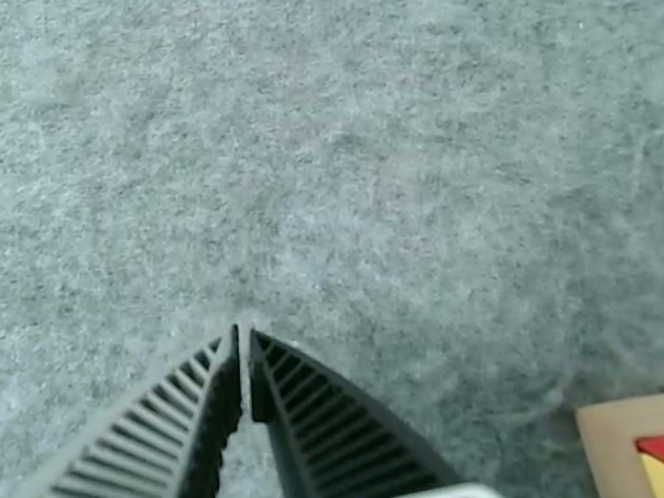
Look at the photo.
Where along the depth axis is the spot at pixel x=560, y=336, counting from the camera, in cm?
around 15.5 centimeters
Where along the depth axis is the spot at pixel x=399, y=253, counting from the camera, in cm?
around 17.3 centimeters
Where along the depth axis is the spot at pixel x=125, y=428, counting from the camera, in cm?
around 9.1 centimeters
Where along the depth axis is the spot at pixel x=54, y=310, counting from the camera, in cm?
around 18.9 centimeters
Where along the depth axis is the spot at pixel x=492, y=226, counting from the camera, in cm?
around 17.1 centimeters
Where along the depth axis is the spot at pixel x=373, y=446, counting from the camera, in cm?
around 8.8 centimeters
